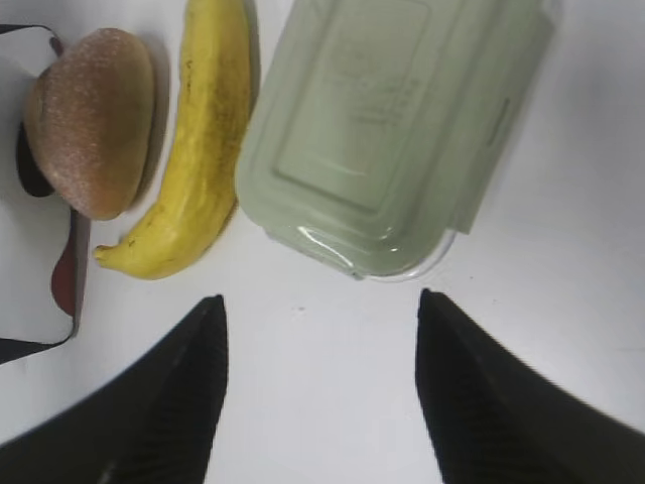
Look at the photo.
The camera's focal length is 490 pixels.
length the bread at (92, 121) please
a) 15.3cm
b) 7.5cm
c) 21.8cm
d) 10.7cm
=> d
